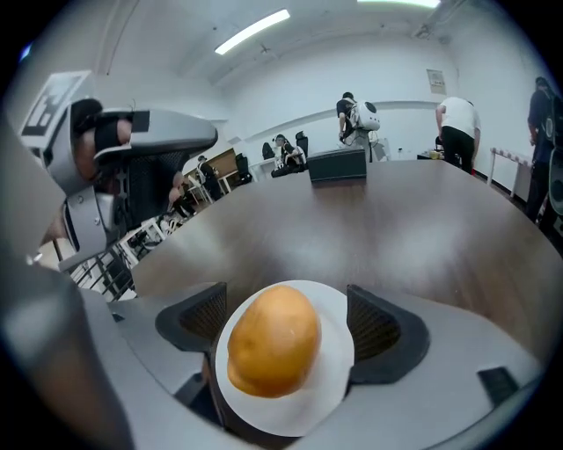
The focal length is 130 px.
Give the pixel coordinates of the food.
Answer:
(274, 342)

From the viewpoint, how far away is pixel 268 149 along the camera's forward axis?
3514 millimetres

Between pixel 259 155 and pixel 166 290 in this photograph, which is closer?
pixel 166 290

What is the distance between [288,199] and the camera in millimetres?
447

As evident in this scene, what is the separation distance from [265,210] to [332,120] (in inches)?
140.13

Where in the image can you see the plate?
(333,356)

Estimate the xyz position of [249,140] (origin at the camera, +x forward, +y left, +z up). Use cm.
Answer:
(371.9, 100.9, 248.0)

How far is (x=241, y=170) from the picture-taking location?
3980 mm

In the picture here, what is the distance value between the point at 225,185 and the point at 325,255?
4.76m

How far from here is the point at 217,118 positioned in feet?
9.70

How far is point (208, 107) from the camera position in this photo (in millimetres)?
2620

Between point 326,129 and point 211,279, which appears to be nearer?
point 211,279

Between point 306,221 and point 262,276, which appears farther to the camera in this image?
point 306,221

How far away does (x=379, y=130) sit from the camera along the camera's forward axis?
240.2cm

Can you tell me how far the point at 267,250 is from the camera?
25.8 cm

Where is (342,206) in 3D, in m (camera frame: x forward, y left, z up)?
(0.307, -0.147, 0.032)

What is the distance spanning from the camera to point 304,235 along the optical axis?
0.26m

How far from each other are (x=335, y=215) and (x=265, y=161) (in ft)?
11.98

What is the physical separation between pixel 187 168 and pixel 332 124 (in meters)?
6.08
